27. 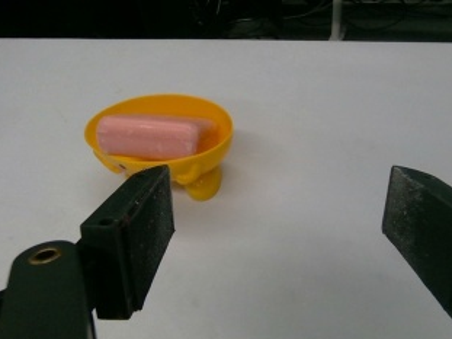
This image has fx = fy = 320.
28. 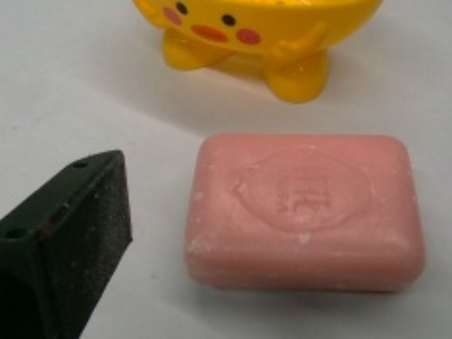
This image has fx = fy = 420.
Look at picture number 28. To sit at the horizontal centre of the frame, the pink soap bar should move left.
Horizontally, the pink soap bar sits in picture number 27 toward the left.
